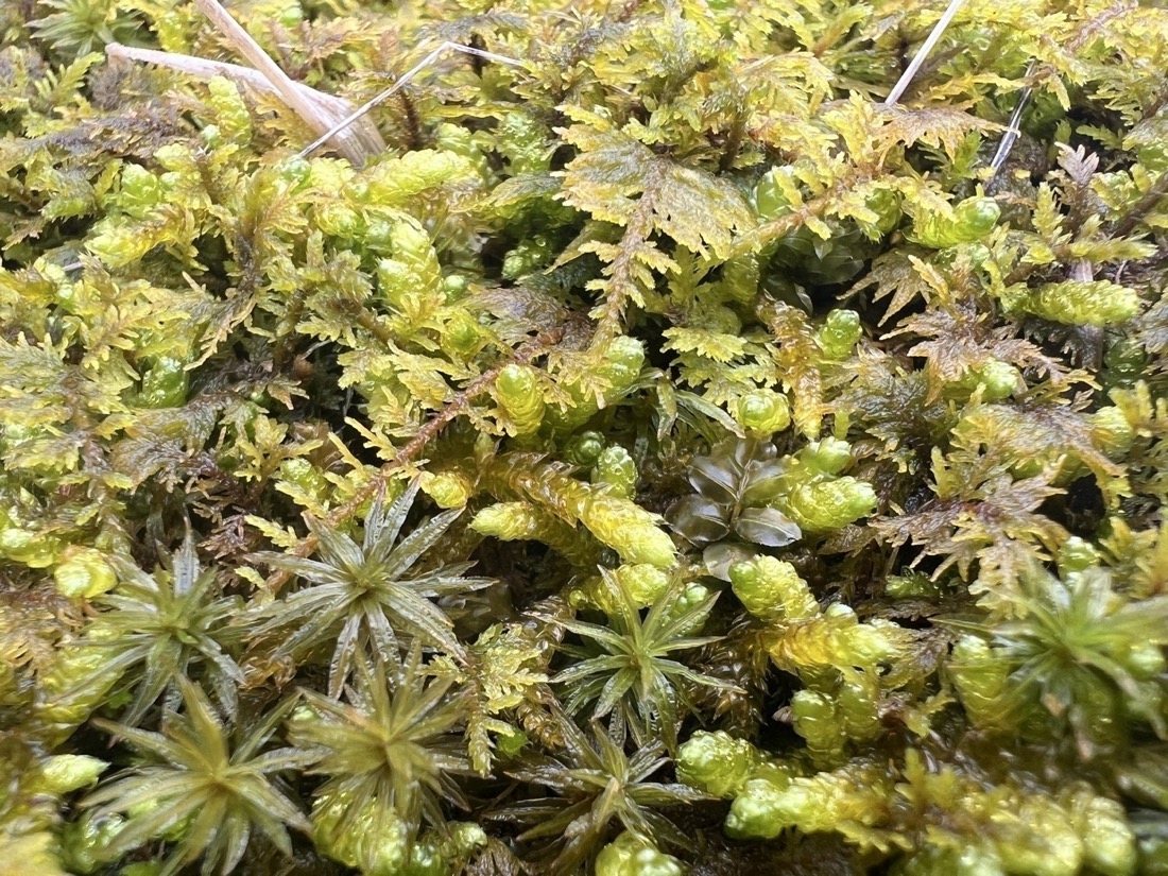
Work out how far the broken stem fragment located at x=400, y=85 is from the camera's viewpoint. In mm, please. Say it as you would aloud. -> seventy-five millimetres
How far away from the viewer does the small green moss bud located at x=1077, y=303 sit? In mm, please. Say it as you would aloud. -> sixty-four millimetres
What is the true 3D distance from the broken stem fragment located at x=400, y=85 to the small green moss bud located at x=1077, y=303? In mm, please. Say it as you would aloud. -> fifty-four millimetres
